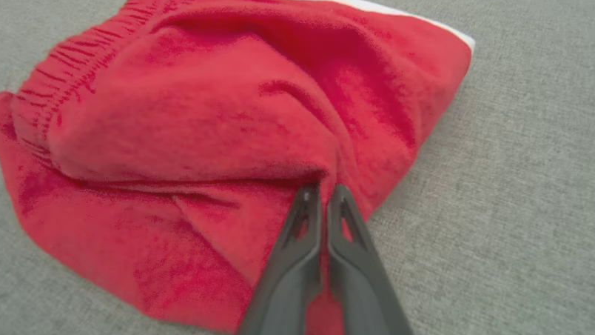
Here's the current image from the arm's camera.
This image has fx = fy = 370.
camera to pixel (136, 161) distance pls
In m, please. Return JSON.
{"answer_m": 0.107}
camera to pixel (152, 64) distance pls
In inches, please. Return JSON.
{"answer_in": 4.3}
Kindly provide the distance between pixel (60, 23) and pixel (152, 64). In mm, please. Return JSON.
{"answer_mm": 206}
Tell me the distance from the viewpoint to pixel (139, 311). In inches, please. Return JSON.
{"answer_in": 4.9}
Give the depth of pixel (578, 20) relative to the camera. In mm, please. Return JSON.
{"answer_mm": 215}
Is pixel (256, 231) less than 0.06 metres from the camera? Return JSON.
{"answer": false}
